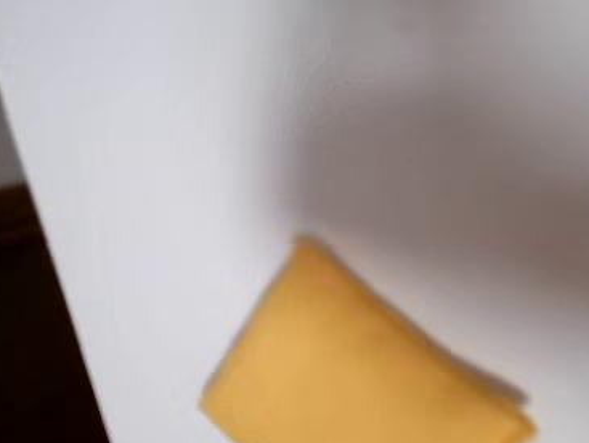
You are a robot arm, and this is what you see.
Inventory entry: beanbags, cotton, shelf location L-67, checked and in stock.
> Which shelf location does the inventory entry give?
L-67
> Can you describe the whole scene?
A golden-yellow, soft-looking item with pointed corners rests on a plain whitish surface, partly cut off by the bottom of the photo. A broad, soft shadow falls across the surface at the upper right, and a very dark area lies beyond its edge on the left. The whole picture is rather blurry.
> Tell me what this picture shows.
A blurry golden-yellow item that looks like a small beanbag or cushion lies on a pale surface.
> How far off is point (68, 119) from whoever took this picture in cm?
23.0 cm
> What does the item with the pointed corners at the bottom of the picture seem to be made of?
Fabric, by the look of it
> What's the distance from my viewpoint to the bag seen at (360, 398) in cm?
19.9 cm
